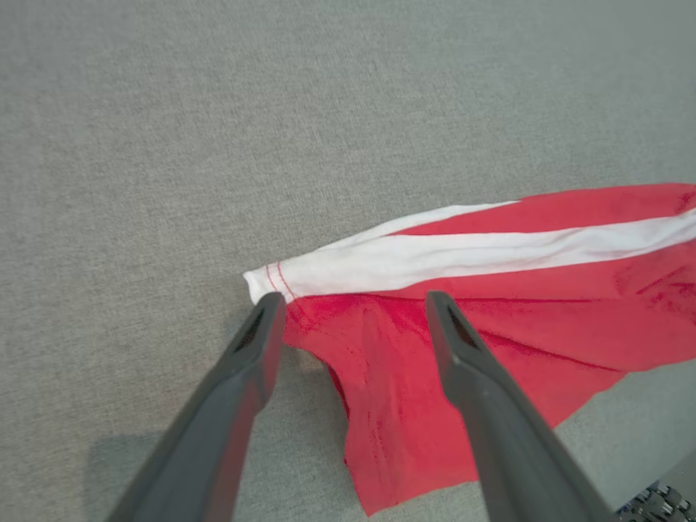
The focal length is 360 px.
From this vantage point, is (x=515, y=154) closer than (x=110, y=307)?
No

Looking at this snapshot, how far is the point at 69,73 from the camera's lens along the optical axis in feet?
0.624

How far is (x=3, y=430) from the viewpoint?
150mm

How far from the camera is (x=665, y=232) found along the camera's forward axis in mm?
220

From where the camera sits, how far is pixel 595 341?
21.3 cm

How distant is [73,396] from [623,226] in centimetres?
31.8

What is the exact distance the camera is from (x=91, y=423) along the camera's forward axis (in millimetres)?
158

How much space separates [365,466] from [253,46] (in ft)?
0.814

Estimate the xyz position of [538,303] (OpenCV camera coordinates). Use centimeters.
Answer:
(11.7, 2.6, 21.2)

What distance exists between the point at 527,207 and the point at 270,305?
0.592 ft

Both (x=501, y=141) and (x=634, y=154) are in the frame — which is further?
(x=634, y=154)

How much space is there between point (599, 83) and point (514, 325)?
24.1cm

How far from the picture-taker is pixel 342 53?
0.233 meters

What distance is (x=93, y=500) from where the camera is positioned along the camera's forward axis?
0.152 metres

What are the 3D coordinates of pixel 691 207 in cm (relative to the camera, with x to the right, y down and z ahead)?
(23.0, -3.6, 22.1)

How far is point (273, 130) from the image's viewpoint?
0.681ft

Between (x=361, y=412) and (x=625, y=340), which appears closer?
(x=361, y=412)

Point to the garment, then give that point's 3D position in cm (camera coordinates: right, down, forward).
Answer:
(552, 291), at (12.3, 1.8, 20.6)
